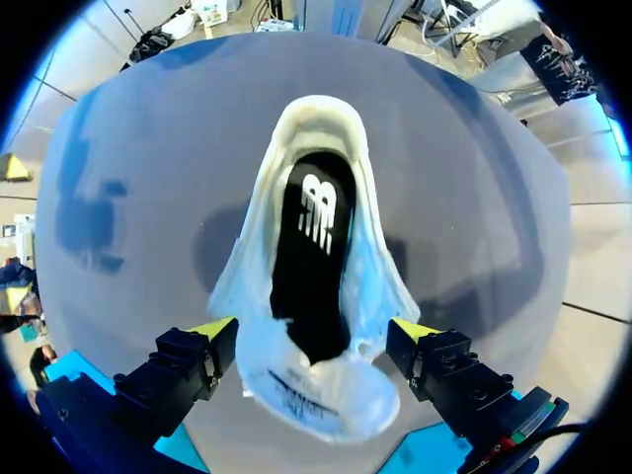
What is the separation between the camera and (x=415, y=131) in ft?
0.679

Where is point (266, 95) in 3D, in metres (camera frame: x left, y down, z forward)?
(0.056, -0.171, 0.195)

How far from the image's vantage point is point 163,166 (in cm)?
19.1

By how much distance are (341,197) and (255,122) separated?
134 mm

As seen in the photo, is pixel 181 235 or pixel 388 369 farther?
pixel 388 369

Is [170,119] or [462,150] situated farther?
[462,150]

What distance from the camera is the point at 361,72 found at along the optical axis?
200 mm

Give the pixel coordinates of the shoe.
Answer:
(325, 396)

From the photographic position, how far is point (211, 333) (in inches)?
3.04

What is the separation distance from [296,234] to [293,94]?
0.168m

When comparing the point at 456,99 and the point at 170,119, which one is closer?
the point at 170,119

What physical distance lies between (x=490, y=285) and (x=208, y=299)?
1.234 ft

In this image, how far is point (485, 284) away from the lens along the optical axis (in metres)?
0.222

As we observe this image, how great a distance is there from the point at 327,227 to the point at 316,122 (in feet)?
0.279

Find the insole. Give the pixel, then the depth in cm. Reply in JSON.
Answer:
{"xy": [311, 252], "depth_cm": 16.5}

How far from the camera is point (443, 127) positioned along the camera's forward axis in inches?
8.24

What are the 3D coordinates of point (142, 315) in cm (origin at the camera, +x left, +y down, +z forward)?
(22.9, 9.8, 19.5)

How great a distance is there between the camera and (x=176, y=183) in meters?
0.193

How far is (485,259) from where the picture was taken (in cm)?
22.0
